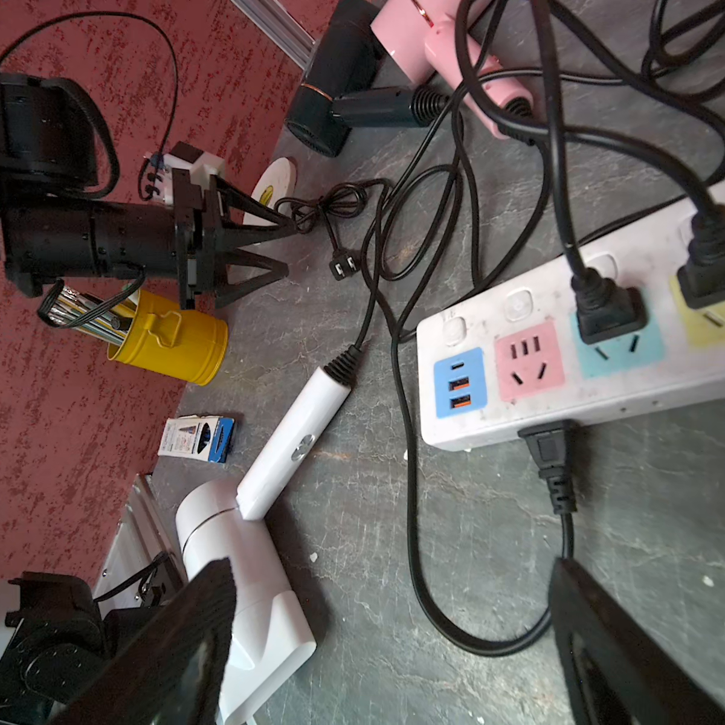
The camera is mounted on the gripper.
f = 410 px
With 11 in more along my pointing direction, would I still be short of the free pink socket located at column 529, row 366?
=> No
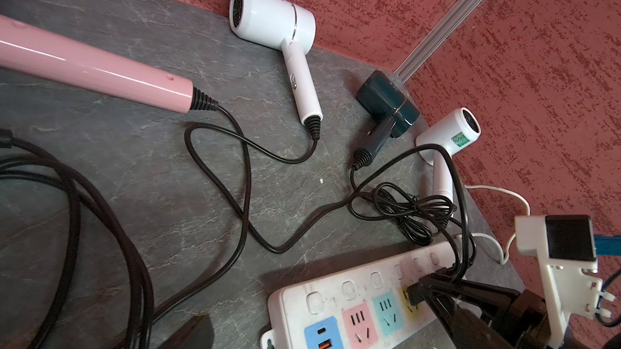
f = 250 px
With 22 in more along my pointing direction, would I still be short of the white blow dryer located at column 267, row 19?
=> No
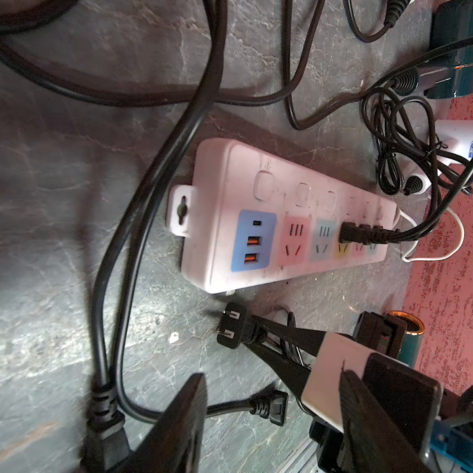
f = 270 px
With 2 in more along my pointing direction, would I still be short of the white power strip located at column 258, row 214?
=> Yes
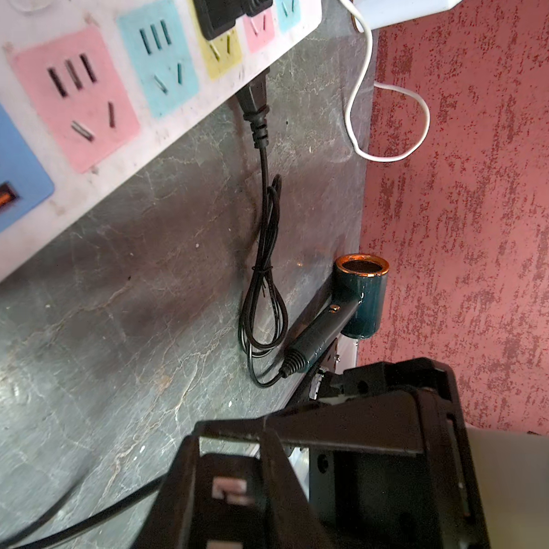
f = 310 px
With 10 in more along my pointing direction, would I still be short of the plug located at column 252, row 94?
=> No
